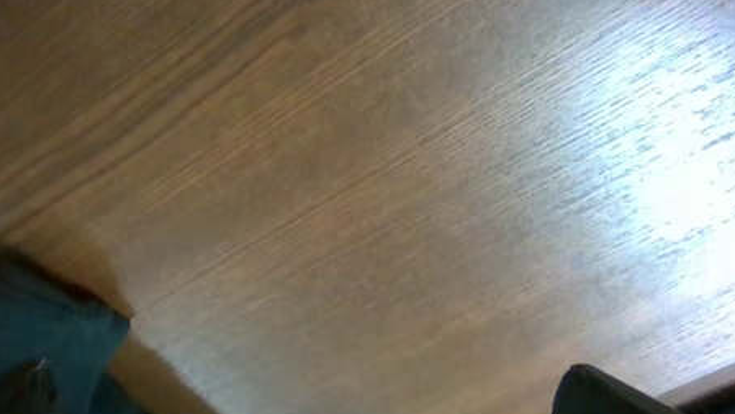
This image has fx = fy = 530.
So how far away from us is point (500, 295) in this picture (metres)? 0.298 m
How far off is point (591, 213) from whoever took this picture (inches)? 11.0 in
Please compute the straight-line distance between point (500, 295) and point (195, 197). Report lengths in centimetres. 17.0 cm
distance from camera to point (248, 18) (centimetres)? 22.0 cm
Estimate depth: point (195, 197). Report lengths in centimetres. 25.5 cm
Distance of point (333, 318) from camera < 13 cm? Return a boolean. False
